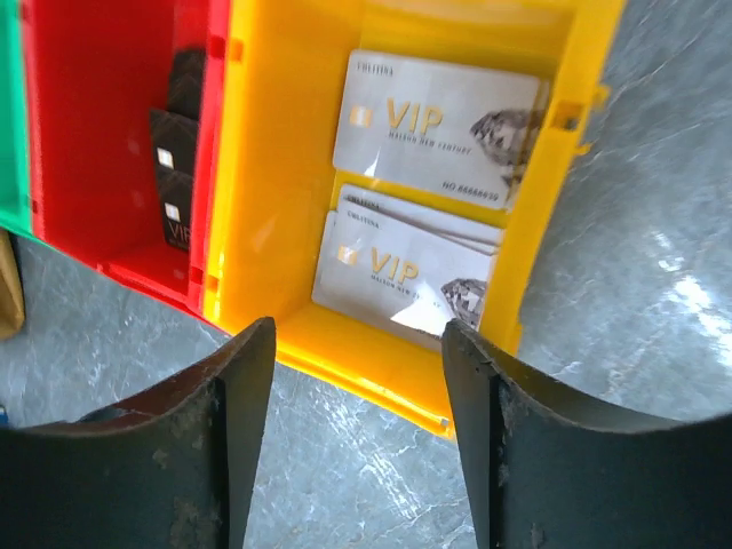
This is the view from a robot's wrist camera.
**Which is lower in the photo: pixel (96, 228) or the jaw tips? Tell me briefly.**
In the photo, the jaw tips appear lower than pixel (96, 228).

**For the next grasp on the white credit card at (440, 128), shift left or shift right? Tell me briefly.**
Right for the white credit card at (440, 128).

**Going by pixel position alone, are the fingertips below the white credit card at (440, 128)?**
Yes.

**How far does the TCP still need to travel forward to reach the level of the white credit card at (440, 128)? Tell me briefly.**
3.6 inches more.

